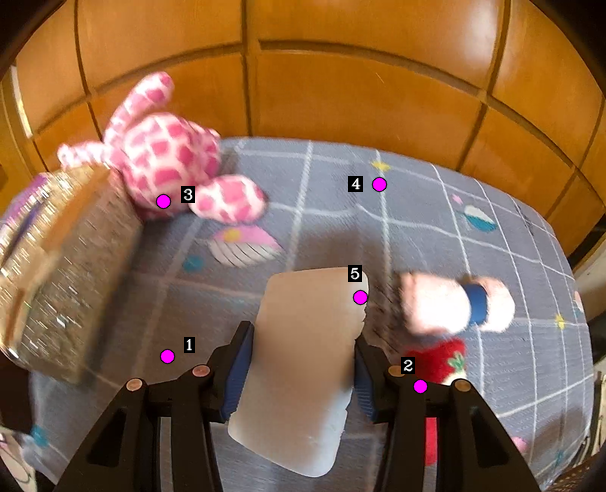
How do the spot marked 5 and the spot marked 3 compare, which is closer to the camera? The spot marked 5 is nearer.
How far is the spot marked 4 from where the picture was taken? Around 0.273 m.
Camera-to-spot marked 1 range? The depth is 0.148 m.
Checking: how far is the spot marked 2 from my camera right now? It's 0.065 m away.
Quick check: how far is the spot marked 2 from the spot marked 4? About 0.261 m.
